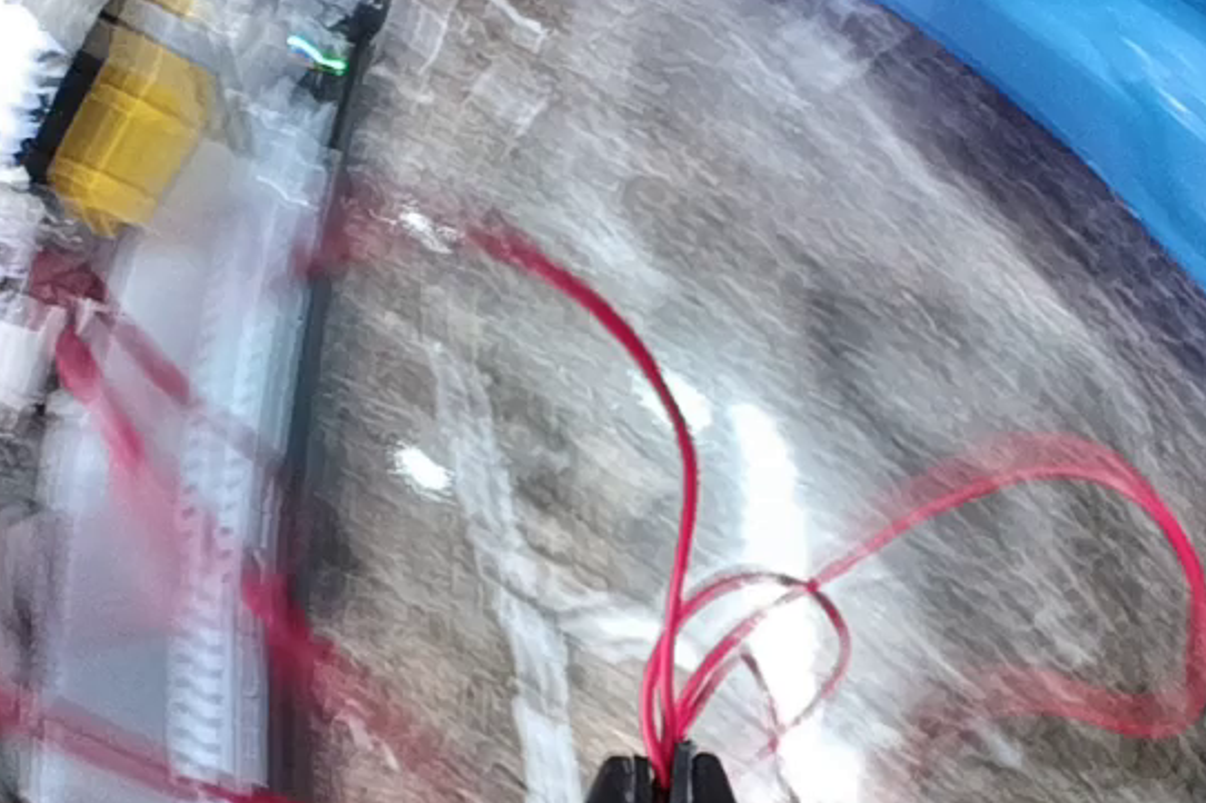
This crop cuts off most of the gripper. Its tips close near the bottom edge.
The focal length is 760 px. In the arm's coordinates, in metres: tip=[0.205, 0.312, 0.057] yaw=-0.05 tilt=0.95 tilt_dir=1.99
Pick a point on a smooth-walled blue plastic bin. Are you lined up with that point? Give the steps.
Smooth-walled blue plastic bin: pixel (1151, 61)
Spot straight below the gripper: (809, 749)
Error right in the image ≈ 0.080 m
Error up in the image ≈ 0.083 m
Image right, in the arm's axes = (cos(yaw), sin(yaw)) = (cos(-0.05), sin(-0.05)) = (0.999, -0.050)
Image up, in the arm's axes = (-sin(yaw), cos(yaw)) = (0.050, 0.999)
Move = error right × image right + error up × image up = 0.080 × (0.999, -0.050) + 0.083 × (0.050, 0.999) = (0.084, 0.079) m
Goal = tip + move = (0.205, 0.312) + (0.084, 0.079) = (0.289, 0.391) m
Distance to move = √(0.084² + 0.079²) = 0.115 m
Lined up (within 0.02 m)? 0.115 ≥ 0.02, so no
